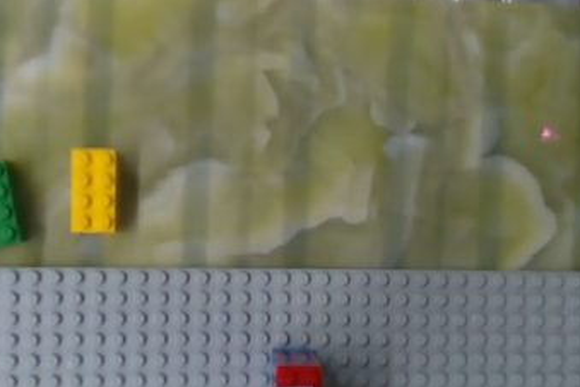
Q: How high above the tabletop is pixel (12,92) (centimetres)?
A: 0.0 cm
